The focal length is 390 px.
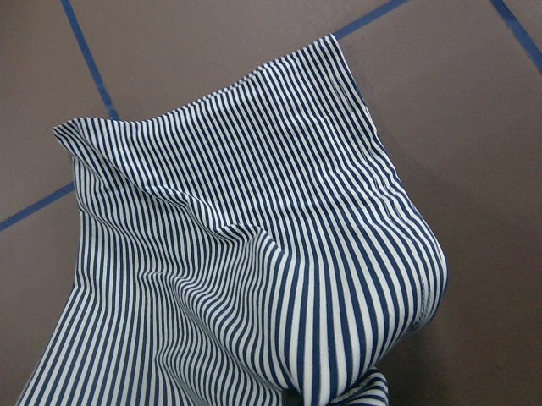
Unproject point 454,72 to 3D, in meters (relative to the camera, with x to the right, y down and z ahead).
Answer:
(0.171, -0.122, 0.367)

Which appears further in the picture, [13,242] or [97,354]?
[13,242]

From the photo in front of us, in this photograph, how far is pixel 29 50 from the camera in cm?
47.6

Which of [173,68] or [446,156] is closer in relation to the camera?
[446,156]

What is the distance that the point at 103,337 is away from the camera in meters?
0.365

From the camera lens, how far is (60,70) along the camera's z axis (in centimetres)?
46.1

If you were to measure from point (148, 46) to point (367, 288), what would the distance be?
1.190 ft

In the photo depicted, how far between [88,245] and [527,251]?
1.354ft

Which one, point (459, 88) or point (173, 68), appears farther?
point (173, 68)

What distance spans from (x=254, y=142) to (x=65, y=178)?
0.224 m

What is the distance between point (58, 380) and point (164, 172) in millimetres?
214

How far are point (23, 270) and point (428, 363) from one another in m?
0.426

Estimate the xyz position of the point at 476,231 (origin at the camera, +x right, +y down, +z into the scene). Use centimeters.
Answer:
(17.9, 2.6, 34.4)

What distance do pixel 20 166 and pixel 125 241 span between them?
7.06 inches

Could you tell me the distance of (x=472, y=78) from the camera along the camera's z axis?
1.192 feet

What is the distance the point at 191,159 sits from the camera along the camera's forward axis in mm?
390

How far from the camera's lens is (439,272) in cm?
25.8

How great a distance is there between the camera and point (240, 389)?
0.941 feet

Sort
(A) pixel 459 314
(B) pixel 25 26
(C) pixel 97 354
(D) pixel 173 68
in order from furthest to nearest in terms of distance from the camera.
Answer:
(B) pixel 25 26, (D) pixel 173 68, (C) pixel 97 354, (A) pixel 459 314

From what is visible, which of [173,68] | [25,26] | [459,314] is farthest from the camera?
[25,26]

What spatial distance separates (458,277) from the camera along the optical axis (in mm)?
341

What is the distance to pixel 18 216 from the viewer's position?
445 millimetres

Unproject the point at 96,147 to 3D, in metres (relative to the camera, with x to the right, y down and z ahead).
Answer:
(-0.179, -0.056, 0.401)
